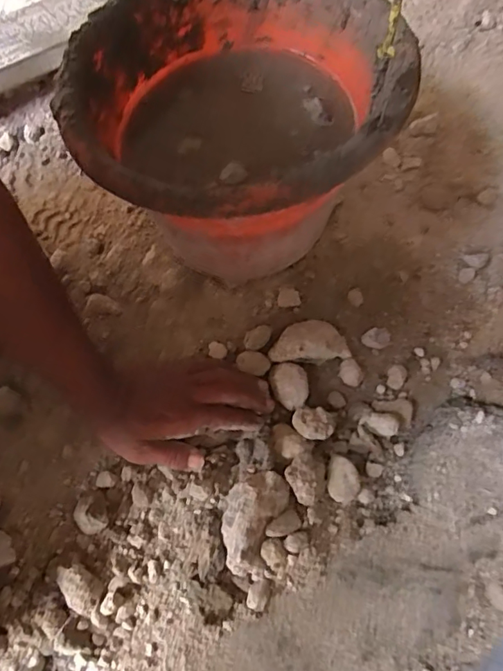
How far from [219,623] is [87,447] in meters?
0.194

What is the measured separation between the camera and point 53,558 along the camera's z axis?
0.447 meters

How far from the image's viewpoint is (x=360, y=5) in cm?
43.1

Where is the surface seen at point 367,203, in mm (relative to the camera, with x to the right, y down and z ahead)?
(133, -154, 584)

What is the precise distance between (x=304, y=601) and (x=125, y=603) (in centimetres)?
14.3

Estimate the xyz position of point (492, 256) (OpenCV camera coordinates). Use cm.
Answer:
(25.9, -8.6, 55.1)

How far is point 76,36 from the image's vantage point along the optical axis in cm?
40.3

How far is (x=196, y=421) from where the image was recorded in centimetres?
45.0

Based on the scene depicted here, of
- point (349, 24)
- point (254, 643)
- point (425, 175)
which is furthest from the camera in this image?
point (425, 175)

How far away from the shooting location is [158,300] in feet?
1.759

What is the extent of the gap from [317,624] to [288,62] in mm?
506

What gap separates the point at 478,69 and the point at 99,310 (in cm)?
57.8

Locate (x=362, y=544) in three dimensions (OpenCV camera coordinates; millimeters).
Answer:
(90, 170, 425)

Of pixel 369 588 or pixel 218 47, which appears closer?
pixel 369 588

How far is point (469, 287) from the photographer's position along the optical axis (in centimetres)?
54.4

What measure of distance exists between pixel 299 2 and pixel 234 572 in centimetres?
50.8

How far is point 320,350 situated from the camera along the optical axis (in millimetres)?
479

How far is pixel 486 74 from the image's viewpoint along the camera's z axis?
660mm

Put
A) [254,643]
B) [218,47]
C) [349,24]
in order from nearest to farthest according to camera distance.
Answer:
[254,643] < [349,24] < [218,47]

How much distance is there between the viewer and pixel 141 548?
0.435 metres

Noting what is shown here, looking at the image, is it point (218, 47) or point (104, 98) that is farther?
point (218, 47)

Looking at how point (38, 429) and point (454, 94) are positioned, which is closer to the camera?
point (38, 429)

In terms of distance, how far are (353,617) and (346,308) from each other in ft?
0.906
